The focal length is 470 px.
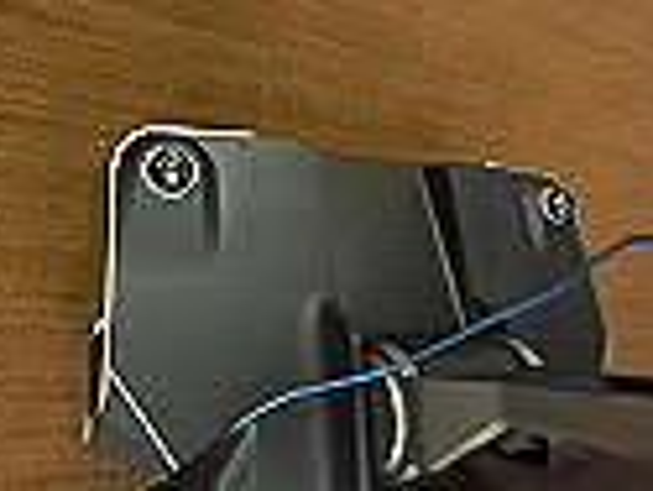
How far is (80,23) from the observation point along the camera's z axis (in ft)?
2.43

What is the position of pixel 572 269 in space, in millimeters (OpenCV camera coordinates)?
(352, 34, 686)

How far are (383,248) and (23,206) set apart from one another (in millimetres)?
506

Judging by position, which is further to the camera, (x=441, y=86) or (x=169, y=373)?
(x=441, y=86)

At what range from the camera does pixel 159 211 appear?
46.4 centimetres

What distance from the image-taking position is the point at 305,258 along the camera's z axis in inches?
20.10

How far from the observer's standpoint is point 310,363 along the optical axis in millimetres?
470

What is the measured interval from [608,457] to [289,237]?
13.49 inches

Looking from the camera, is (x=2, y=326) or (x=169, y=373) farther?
(x=2, y=326)

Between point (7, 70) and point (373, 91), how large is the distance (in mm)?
603

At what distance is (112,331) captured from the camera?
42.1cm

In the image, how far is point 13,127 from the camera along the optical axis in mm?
674

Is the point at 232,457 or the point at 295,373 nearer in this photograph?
the point at 232,457

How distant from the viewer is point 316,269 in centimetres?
51.2

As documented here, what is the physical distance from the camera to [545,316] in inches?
25.26

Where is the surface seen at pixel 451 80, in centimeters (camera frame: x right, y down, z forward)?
(25.7, -33.8, 97.8)

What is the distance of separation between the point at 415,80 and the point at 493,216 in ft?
1.37

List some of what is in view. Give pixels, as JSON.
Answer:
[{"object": "thin blue cable", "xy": [493, 321]}]
